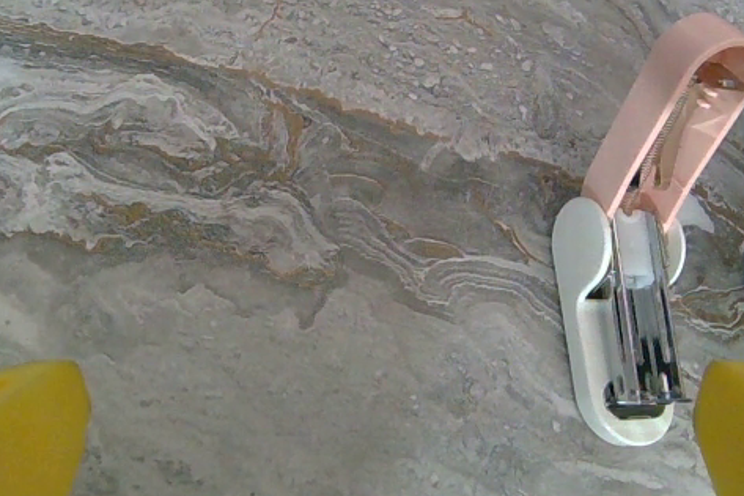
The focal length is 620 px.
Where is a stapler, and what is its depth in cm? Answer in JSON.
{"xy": [617, 235], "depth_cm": 16.8}
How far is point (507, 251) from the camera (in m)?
0.18
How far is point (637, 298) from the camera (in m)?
0.17
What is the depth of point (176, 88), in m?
0.17
